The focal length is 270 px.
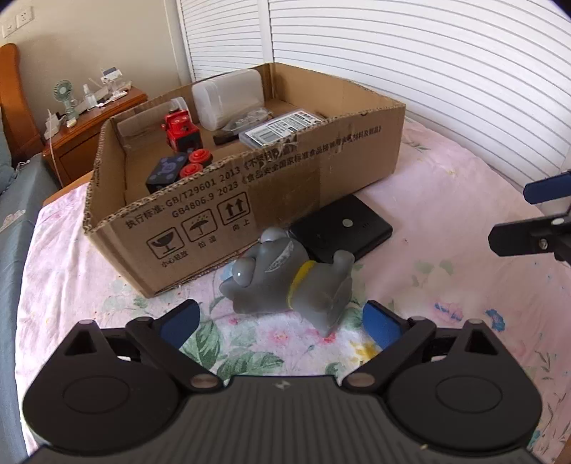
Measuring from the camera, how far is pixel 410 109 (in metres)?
0.43

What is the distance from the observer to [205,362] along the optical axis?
0.14m

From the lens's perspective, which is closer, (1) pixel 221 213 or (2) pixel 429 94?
(1) pixel 221 213

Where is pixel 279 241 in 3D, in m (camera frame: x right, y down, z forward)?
(-0.002, 0.001, 0.150)

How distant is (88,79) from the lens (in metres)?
0.84

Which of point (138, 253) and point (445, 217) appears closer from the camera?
point (138, 253)

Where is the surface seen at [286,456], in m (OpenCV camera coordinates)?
(0.001, 0.041, 0.038)

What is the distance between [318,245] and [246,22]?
0.84 meters

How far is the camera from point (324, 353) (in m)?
0.14

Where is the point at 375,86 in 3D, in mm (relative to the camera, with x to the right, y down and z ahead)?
(194, -318, 462)

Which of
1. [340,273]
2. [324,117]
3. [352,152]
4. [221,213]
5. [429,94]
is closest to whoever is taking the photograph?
[340,273]

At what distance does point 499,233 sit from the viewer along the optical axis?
0.357 feet

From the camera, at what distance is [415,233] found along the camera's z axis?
0.637 ft

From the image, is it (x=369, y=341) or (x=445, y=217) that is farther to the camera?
(x=445, y=217)

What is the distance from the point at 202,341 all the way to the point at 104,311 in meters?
0.09

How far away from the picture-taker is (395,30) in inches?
13.46

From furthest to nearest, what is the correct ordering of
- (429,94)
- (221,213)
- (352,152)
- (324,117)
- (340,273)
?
(429,94) → (324,117) → (352,152) → (221,213) → (340,273)

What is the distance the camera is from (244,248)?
19.2cm

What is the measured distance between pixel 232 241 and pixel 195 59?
52.02 inches

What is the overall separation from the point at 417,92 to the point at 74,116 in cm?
123.4

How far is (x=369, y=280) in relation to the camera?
0.565 ft

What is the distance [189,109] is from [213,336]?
0.29 metres

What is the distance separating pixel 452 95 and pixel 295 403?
50.2cm
